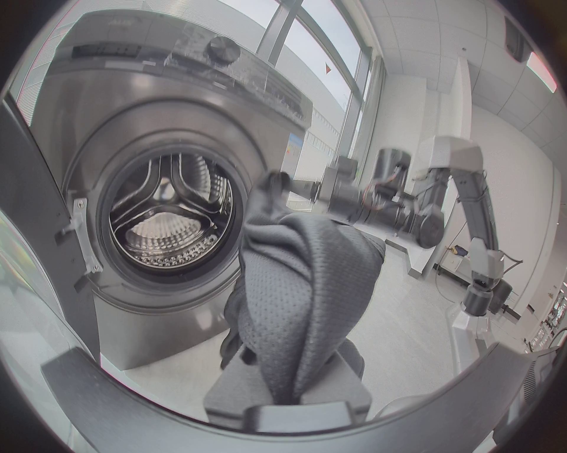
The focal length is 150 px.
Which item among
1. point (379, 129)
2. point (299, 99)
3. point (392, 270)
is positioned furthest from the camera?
point (379, 129)

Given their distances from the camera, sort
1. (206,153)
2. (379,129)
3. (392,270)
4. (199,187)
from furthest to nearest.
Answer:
(379,129) > (392,270) > (199,187) > (206,153)

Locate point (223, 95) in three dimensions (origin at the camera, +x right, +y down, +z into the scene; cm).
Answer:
(-10.4, -22.8, 20.6)

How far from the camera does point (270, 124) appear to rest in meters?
0.304

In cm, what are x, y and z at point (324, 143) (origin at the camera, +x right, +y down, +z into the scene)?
(48.0, -96.1, 162.2)

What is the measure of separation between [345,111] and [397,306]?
88.45 inches

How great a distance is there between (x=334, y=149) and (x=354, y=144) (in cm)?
37.5

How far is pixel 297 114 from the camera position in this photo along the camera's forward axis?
0.336 metres

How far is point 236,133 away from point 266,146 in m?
0.083

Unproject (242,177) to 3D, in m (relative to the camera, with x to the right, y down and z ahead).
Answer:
(-0.091, -0.108, 0.328)

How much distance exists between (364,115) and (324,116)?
0.862 meters

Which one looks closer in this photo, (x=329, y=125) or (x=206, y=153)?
(x=206, y=153)

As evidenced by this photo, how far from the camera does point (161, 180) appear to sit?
0.407m

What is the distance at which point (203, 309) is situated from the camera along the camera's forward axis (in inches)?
15.21

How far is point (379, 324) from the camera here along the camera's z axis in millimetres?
704

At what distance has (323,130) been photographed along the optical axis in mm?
1506

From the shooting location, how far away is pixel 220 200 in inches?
24.88

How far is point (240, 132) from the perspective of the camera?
0.272 m

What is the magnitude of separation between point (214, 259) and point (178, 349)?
35.3 centimetres

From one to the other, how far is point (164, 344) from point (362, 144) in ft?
8.640

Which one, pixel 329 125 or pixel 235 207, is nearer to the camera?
pixel 235 207

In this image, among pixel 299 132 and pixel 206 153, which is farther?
pixel 299 132

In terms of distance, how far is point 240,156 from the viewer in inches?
11.94
